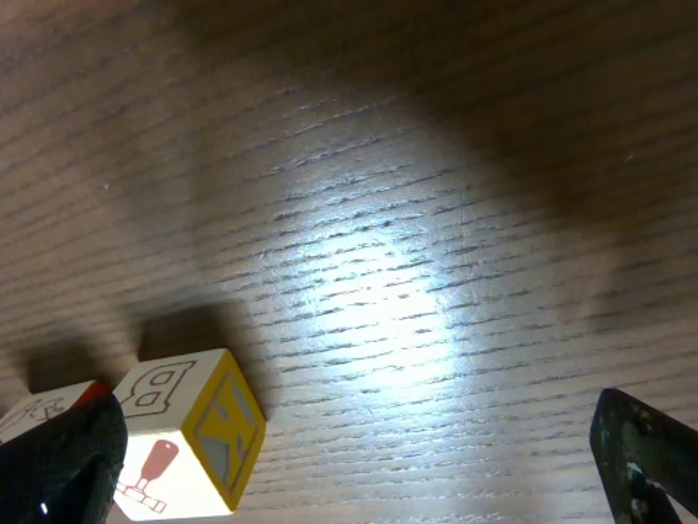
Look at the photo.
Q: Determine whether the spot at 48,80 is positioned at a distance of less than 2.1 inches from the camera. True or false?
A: false
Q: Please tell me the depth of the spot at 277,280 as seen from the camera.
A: 115 millimetres
